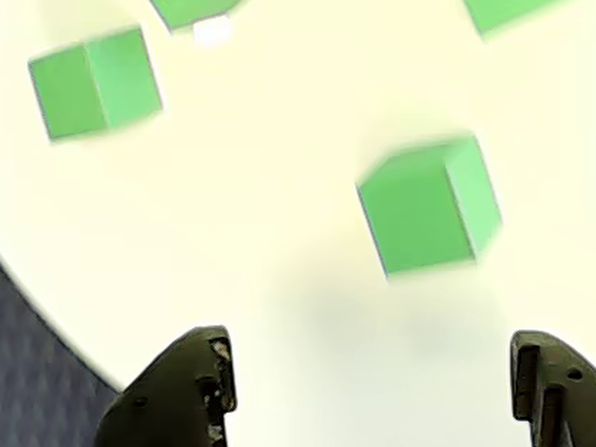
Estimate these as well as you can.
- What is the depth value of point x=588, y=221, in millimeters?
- Close to 172 mm.
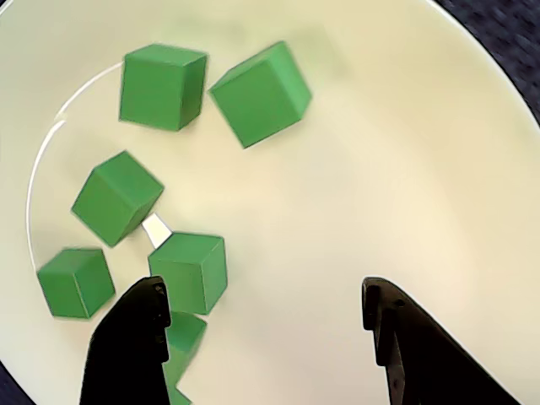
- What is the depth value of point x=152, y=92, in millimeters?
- Close to 145 mm.
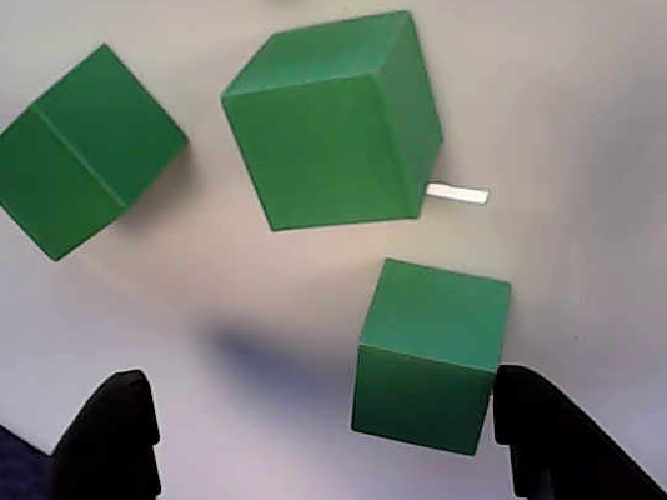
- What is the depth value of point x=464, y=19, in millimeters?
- Close to 95 mm.
